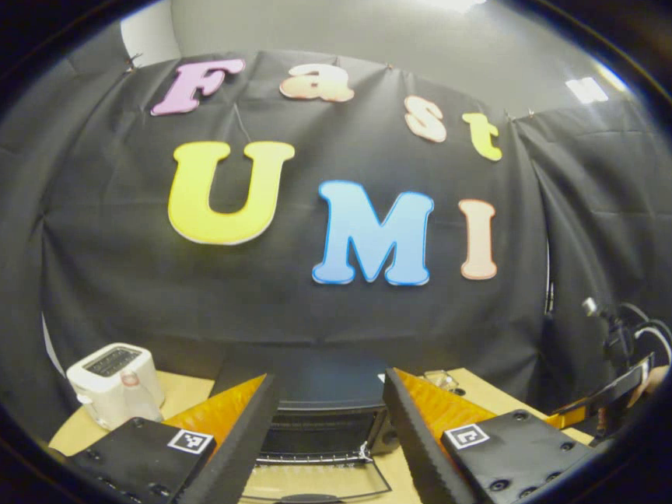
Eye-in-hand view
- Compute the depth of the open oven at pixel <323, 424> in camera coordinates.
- 37.0 centimeters
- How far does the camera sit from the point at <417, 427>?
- 7.4 centimeters
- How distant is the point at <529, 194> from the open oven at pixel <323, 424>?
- 119.8 centimeters
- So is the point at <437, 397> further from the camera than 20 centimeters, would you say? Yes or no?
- no
